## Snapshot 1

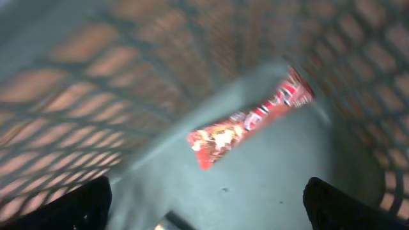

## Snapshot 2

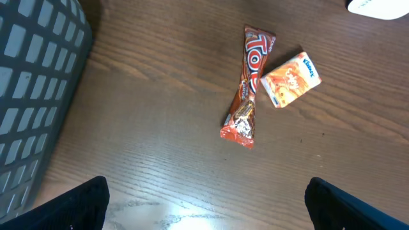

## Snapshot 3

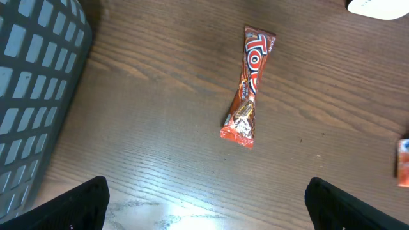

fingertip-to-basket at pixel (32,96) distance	22 cm
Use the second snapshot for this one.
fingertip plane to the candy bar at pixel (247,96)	22 cm
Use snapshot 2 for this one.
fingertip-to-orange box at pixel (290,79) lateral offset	Right by 12 cm
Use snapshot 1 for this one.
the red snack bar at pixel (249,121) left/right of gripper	Right
